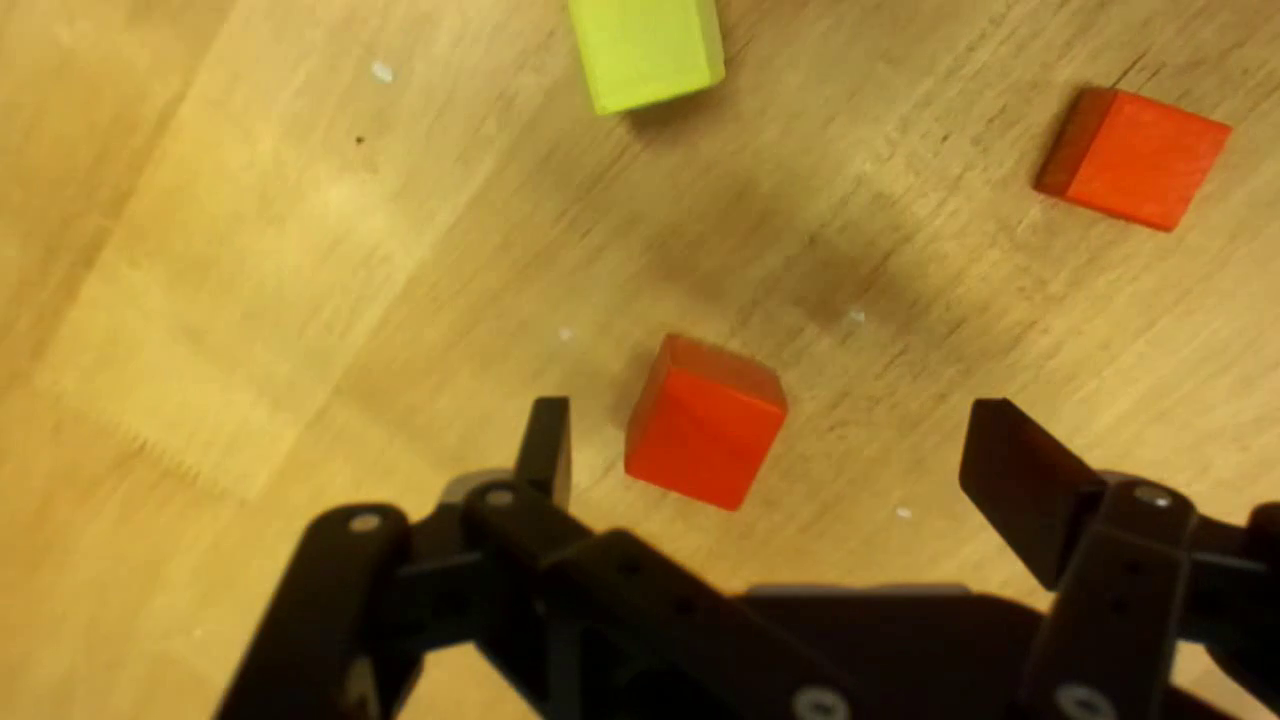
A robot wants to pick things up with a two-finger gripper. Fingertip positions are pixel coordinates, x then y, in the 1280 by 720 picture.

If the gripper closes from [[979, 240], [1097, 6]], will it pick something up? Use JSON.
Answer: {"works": false, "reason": "slips"}

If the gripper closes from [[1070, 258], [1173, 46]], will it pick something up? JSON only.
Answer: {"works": true}

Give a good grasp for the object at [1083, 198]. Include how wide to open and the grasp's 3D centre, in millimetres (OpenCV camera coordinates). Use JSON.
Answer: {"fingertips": [[1027, 126], [1208, 189]], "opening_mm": 54, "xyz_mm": [128, -55, 197]}

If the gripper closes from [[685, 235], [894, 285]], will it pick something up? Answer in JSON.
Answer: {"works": false, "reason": "misses"}

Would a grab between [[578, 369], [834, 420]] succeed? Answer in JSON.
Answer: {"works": true}

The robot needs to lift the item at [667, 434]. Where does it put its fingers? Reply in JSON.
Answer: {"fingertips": [[611, 378], [789, 439]]}

